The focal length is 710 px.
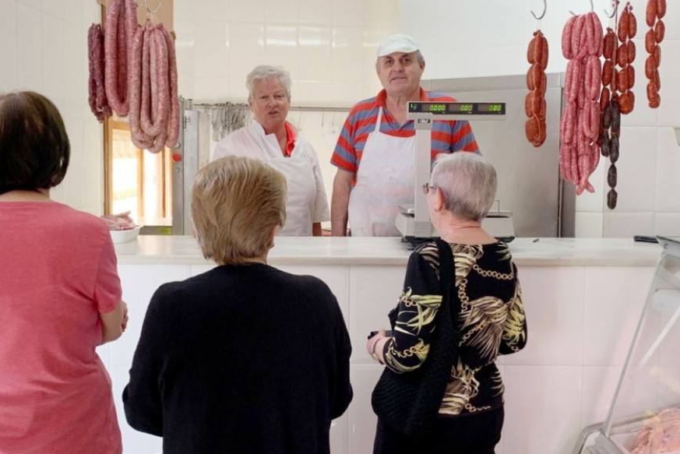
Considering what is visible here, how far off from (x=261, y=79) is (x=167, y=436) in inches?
111

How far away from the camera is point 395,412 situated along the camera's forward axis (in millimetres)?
2180

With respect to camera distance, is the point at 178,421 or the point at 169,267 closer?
the point at 178,421

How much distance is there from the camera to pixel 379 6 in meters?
6.60

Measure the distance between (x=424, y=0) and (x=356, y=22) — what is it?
1154 mm

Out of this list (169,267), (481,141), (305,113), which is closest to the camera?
(169,267)

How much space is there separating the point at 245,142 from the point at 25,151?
2.57 metres

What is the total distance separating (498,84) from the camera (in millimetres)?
5063

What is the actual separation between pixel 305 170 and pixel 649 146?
6.76 ft

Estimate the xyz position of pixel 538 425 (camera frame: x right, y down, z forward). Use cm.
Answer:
(80, 80, 285)

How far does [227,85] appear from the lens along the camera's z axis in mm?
6479

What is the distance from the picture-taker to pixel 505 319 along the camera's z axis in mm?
2153

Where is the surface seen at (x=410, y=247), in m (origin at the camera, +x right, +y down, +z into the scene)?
(0.30, 0.09, 2.99)

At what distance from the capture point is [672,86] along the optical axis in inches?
163

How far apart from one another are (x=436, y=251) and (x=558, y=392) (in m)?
1.13

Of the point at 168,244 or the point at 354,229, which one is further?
the point at 354,229

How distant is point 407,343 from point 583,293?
108 centimetres

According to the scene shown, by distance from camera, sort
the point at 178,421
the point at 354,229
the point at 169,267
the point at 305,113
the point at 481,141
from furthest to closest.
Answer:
1. the point at 305,113
2. the point at 481,141
3. the point at 354,229
4. the point at 169,267
5. the point at 178,421

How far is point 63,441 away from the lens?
1826 millimetres

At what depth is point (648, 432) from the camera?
2324 millimetres

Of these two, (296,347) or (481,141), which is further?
(481,141)

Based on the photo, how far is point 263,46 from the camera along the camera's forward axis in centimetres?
652

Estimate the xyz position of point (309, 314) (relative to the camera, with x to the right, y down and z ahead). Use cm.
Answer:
(-7, 21, 169)
